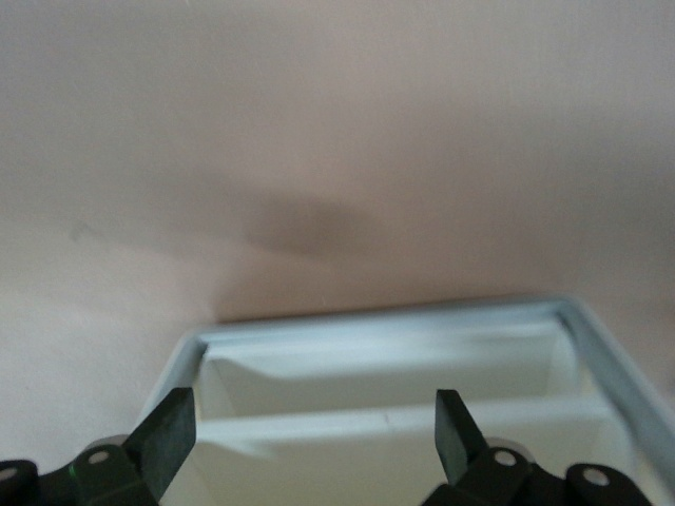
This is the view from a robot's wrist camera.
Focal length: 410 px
Question: Guess how far the spot at pixel x=81, y=335 is from the lens. Roughly is fine.
Answer: 13 inches

Question: What's the distance to the spot at pixel x=185, y=185 from the camera position? Roughly is fine.
Answer: 10 inches

Question: Less than 7.9 inches between the lens and the spot at pixel x=567, y=471? Answer yes or no.
Answer: Yes

Question: Where along the depth axis is the spot at pixel x=58, y=441, counting from the camera? Roughly is fine.
Answer: 17 inches

Question: Does the spot at pixel x=35, y=141 lie beyond 4.3 inches of the camera? Answer yes or no.
Answer: Yes

Question: The spot at pixel x=73, y=401 is how far from the camera? Roughly is fine.
Answer: 15 inches

Question: Give the depth of the spot at pixel x=229, y=260 relative to the camera. Roughly is fine.
Answer: 11 inches

Question: In three-dimensional space, how far apart are the spot at pixel x=73, y=401 and the spot at pixel x=185, y=185? Roughly is fine.
Answer: 11 inches

